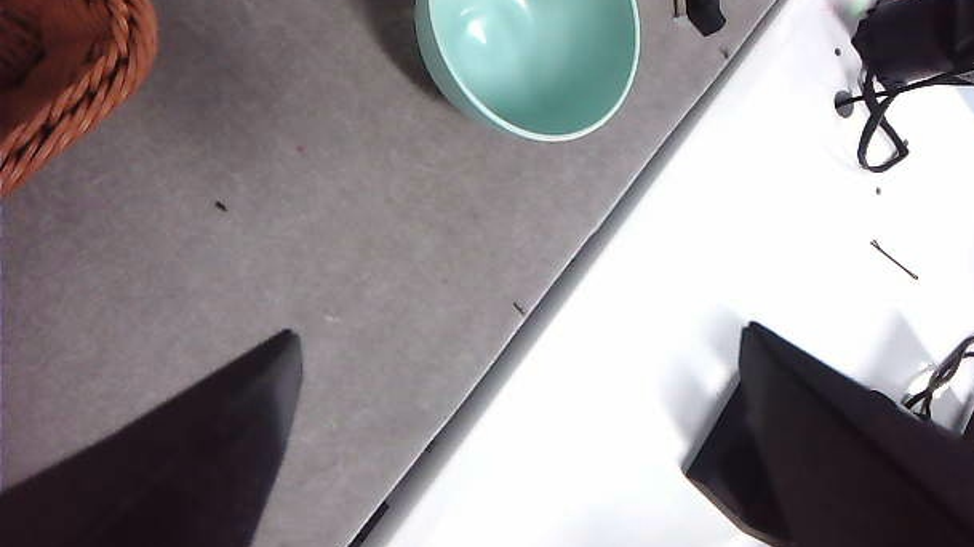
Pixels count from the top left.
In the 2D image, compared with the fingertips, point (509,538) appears lower.
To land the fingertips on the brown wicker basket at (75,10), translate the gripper 16.2cm to the left, 3.4cm up and 16.2cm forward.
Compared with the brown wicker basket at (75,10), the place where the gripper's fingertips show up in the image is lower.
